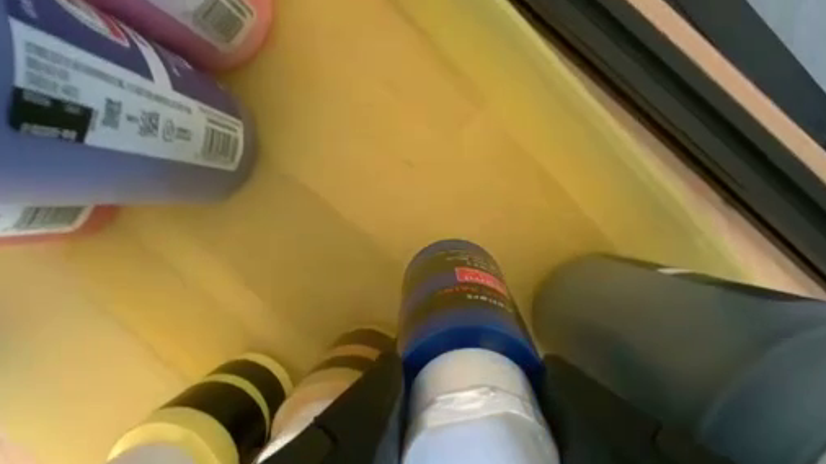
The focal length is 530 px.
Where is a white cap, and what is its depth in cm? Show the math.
Pixel: (480, 458)
Endpoints: (409, 435), (558, 455)
Size in pixels = √((558 - 409)² + (455 - 435)²) = 150 px
Real size ≈ 2.5 cm
Depth = focal length × real size / size in pixels = 530 × 2.5 / 150 = 8.8 cm
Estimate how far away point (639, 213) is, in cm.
19.9
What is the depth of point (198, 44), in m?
0.174
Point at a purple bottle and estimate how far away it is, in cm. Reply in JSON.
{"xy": [62, 113], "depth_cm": 10.3}
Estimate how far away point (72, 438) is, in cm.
22.3
